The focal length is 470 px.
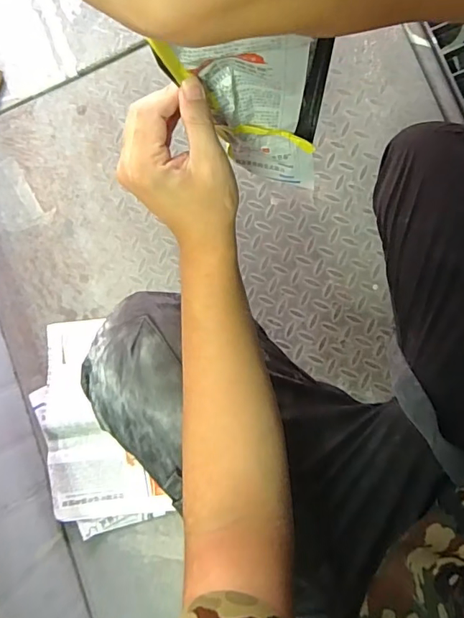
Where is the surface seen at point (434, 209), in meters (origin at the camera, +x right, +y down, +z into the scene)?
(0.223, -0.110, 0.498)

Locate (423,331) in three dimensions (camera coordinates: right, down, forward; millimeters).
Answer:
(204, 21, 499)

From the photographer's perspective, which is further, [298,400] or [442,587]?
[298,400]

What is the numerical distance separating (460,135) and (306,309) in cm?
38.4

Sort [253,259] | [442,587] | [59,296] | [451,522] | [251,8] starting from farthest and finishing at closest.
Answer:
[59,296] > [253,259] > [451,522] > [442,587] > [251,8]

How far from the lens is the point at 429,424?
0.45 m

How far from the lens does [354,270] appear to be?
79.2cm

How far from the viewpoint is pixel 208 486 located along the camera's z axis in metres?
0.38

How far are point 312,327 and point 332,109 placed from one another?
15.00 inches

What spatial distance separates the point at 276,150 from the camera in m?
0.44

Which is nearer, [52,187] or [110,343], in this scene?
[110,343]

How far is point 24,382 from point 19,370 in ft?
0.08

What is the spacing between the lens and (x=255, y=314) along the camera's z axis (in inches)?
32.82

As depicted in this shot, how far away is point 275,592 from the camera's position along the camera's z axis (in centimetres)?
34.7

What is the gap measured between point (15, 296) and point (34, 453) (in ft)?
0.94

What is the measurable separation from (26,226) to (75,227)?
0.09 m

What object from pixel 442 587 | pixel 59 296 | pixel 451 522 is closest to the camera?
pixel 442 587

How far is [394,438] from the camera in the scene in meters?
0.48

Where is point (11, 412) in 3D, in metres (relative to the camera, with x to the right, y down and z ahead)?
(-0.388, 0.176, 0.893)

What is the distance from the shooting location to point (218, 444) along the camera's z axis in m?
0.38

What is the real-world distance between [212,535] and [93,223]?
669mm

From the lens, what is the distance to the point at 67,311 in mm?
913

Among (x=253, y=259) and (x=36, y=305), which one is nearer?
(x=253, y=259)
